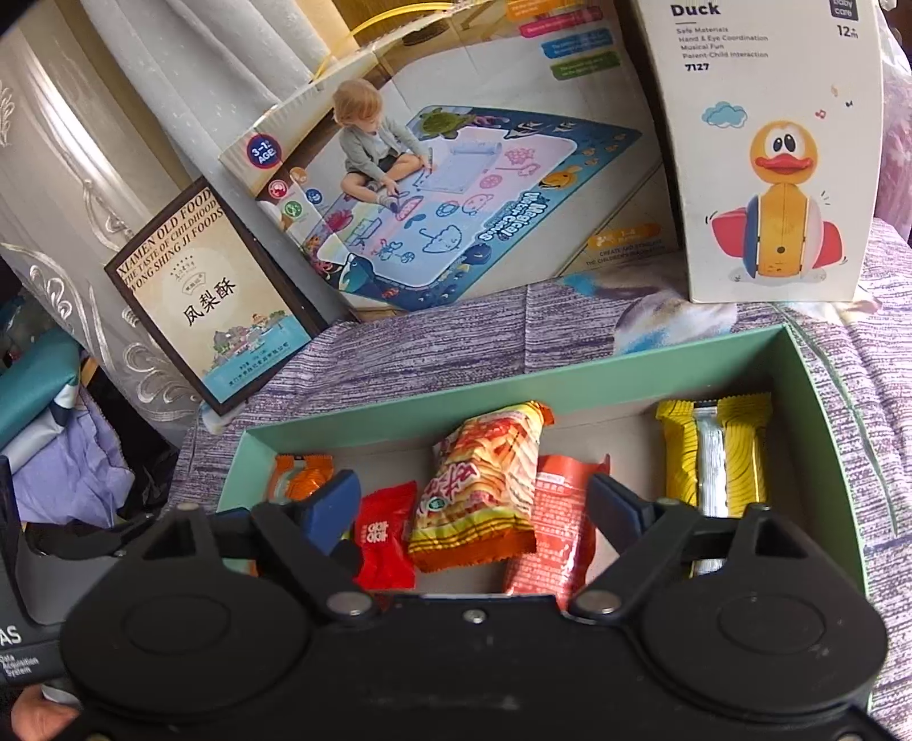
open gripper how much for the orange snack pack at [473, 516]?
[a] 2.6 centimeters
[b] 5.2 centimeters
[b] 5.2 centimeters
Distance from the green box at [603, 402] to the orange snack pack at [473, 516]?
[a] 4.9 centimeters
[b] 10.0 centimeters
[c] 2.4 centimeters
[b] 10.0 centimeters
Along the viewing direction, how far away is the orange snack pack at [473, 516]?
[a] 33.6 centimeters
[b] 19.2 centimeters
[b] 19.2 centimeters
